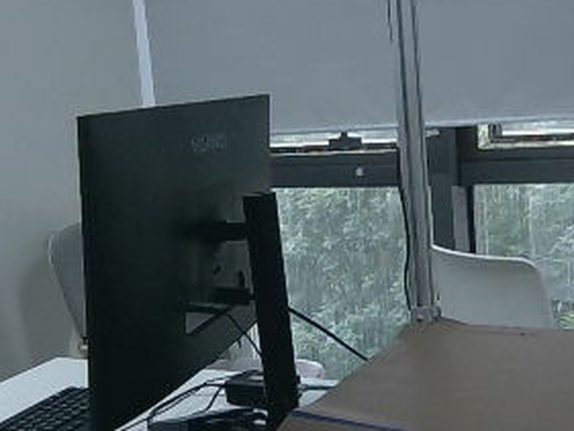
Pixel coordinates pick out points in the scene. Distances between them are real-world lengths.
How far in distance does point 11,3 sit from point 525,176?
4.732 feet

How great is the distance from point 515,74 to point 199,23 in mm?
925

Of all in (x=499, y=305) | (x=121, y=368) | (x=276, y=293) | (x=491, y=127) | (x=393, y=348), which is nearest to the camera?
(x=121, y=368)

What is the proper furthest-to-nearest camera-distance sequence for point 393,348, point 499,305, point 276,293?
1. point 499,305
2. point 393,348
3. point 276,293

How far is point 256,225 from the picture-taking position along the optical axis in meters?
1.127

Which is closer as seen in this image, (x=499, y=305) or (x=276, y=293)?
(x=276, y=293)

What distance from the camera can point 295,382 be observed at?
45.92 inches

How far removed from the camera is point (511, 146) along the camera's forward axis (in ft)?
8.849

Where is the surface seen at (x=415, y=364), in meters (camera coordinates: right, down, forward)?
(0.160, 0.185, 1.168)

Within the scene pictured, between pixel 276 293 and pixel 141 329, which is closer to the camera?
pixel 141 329

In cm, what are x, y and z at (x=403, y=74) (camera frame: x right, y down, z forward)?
(15.9, -19.3, 128.6)

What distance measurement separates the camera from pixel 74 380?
155.9 cm

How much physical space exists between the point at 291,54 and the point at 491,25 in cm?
57.0

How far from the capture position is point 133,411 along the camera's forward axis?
994 millimetres

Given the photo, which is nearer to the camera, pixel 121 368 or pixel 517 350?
pixel 121 368

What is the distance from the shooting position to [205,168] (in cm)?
113.3

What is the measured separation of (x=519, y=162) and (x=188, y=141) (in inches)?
69.33

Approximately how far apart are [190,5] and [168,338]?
72.88 inches

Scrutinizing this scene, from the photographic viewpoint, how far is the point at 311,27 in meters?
2.622

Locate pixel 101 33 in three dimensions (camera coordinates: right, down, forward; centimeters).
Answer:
(-51.1, -50.3, 266.1)

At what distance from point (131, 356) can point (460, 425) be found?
34.4 centimetres

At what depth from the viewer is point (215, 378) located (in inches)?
57.07

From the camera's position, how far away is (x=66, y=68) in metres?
2.535
